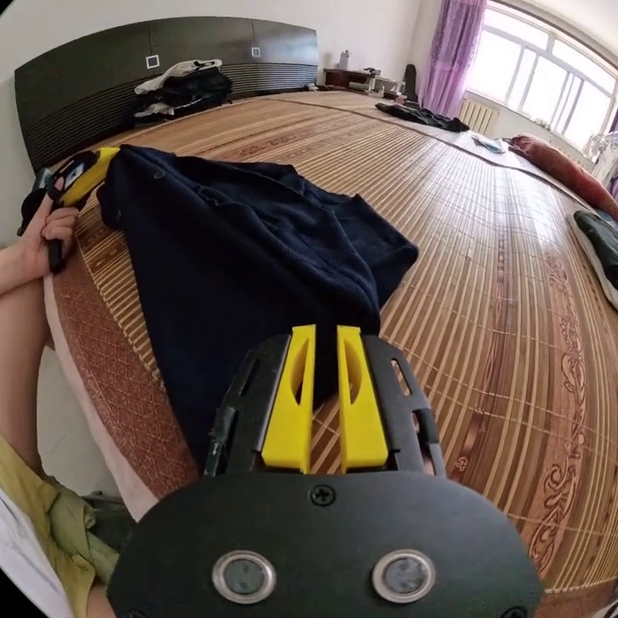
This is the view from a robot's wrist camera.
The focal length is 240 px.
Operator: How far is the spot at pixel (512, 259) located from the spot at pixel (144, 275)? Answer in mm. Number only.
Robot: 518
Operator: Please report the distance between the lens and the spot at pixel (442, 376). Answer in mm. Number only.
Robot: 202
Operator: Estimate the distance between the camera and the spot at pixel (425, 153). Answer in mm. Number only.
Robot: 600
